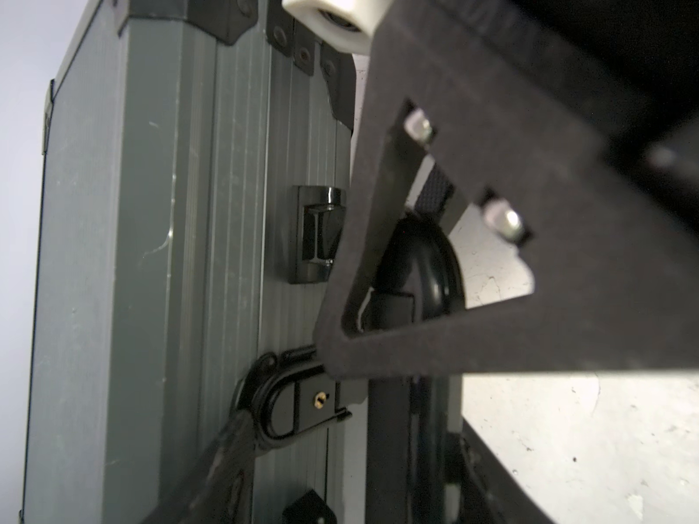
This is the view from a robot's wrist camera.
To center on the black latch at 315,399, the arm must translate left.
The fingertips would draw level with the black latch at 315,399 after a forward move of 8 mm.
